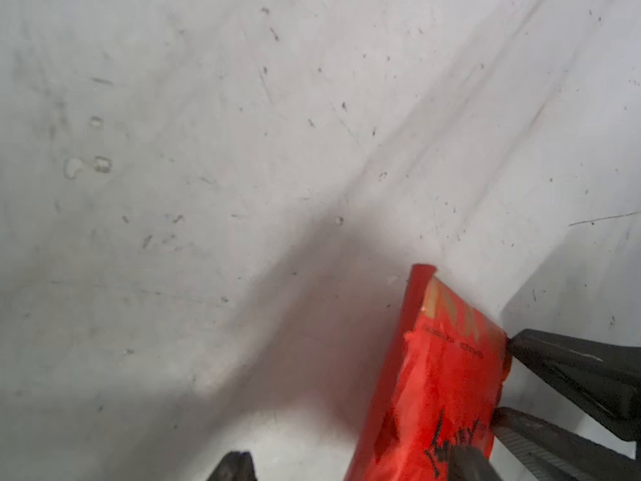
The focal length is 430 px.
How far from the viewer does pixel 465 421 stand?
5.49 inches

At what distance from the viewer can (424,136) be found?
0.135 metres

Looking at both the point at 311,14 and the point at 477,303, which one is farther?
the point at 477,303

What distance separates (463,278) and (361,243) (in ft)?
0.164

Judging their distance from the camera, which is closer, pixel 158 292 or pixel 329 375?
pixel 158 292

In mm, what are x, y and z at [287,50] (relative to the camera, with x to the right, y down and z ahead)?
(-8, -44, 107)

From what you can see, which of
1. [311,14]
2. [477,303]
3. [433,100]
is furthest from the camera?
[477,303]

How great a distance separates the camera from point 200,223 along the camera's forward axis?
10.0 cm

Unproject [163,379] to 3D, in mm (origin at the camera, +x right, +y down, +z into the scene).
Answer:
(-35, 29, 101)

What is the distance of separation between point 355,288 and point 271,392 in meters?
0.035

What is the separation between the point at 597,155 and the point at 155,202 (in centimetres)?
20.5

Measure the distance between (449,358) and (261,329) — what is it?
0.057 metres

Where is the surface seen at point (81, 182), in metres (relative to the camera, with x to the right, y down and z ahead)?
(-0.047, -0.011, 0.086)

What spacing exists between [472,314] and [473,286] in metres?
0.015

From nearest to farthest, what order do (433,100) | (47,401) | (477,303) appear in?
(47,401) < (433,100) < (477,303)

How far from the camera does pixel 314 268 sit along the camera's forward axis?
11.8 centimetres

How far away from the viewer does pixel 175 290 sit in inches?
3.91

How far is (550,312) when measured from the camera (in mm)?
191

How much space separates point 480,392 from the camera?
0.150 m

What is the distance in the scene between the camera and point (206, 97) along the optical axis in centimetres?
9.7

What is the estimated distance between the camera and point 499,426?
15.2 cm

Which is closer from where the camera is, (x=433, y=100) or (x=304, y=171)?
(x=304, y=171)

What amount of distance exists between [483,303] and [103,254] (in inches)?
5.12
